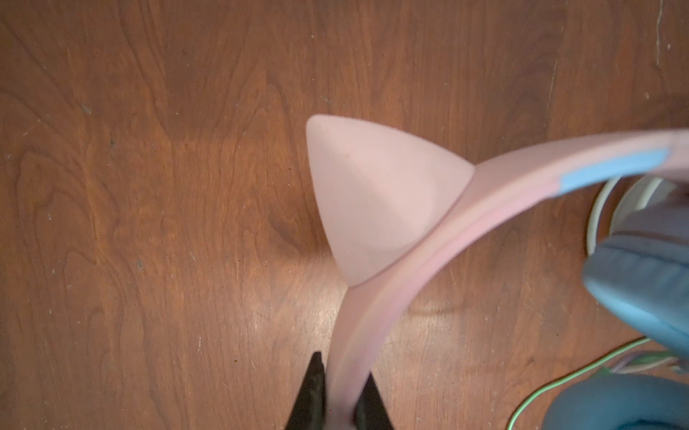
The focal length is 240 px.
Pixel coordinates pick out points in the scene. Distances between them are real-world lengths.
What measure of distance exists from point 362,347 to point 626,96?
1.131 feet

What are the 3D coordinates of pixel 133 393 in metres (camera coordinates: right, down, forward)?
(-0.191, 0.148, 0.225)

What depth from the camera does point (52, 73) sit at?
0.574 ft

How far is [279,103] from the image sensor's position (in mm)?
196

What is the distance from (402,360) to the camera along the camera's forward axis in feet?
0.824

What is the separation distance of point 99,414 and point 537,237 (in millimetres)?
450

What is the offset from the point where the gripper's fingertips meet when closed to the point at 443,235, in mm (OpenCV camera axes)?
(26, -48, -35)

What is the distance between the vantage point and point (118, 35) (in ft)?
0.576

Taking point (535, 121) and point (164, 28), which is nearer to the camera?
point (164, 28)

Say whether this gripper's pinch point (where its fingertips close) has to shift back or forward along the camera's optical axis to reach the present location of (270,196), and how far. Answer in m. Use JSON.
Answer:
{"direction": "forward", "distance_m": 0.114}

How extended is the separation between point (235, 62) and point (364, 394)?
0.717 feet

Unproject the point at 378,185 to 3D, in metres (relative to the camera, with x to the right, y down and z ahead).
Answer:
(0.011, -0.009, 0.066)

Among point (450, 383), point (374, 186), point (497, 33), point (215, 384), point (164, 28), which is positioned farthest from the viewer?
point (450, 383)

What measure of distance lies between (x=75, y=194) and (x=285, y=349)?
0.691 feet

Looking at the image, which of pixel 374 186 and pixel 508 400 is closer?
pixel 374 186

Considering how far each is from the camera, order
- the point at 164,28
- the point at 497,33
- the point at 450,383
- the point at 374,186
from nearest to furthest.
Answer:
the point at 374,186 → the point at 164,28 → the point at 497,33 → the point at 450,383

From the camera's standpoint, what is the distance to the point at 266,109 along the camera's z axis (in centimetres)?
19.6

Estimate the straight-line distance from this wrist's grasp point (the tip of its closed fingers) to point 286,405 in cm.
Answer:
20.0

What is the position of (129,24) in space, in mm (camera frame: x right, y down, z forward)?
(-151, -135, 175)

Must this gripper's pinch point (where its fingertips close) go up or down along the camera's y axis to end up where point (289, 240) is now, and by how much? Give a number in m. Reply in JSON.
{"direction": "up", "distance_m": 0.036}

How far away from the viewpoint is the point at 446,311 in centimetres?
24.7

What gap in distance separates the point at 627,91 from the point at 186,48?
15.36 inches

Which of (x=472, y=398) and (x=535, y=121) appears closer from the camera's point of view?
(x=535, y=121)

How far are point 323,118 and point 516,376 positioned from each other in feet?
1.121

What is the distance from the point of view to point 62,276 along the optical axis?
0.655 ft

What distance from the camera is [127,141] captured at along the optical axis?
188 millimetres

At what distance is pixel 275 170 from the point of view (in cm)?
20.4
